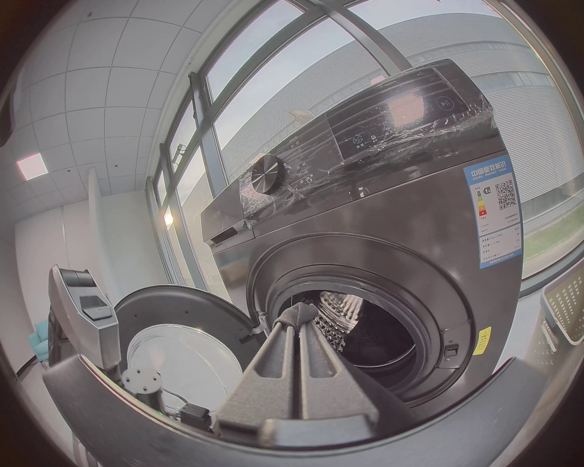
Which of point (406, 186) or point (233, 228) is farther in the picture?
point (233, 228)

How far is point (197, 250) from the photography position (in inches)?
80.51

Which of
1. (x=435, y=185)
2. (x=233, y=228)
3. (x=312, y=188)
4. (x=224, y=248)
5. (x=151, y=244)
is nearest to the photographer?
(x=435, y=185)

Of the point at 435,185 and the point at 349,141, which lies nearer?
the point at 435,185

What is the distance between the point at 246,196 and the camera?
10.46 inches

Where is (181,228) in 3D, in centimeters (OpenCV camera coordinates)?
(-174.8, -7.1, 216.0)

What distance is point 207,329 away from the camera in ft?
0.95

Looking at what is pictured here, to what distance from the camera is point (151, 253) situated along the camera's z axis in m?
2.66

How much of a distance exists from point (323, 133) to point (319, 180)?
0.06 metres

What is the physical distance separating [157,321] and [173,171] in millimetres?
2851

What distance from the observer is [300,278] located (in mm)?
254

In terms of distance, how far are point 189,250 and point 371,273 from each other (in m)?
2.55

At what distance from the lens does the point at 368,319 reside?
45.8 cm

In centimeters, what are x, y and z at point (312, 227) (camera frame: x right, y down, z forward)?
(2.6, -0.7, 21.2)

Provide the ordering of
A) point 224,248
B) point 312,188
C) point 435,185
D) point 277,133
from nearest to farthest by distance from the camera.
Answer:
point 435,185 < point 312,188 < point 224,248 < point 277,133

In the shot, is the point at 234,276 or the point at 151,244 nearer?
the point at 234,276

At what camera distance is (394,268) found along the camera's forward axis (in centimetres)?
17.0

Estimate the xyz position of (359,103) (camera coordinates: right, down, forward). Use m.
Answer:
(0.076, -0.149, 0.142)

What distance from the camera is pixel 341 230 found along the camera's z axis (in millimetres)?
190

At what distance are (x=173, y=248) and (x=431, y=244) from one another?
363.8 centimetres

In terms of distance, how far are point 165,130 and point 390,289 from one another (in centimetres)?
337.7

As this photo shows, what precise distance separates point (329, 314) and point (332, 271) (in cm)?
44.9

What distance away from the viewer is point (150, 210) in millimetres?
2778
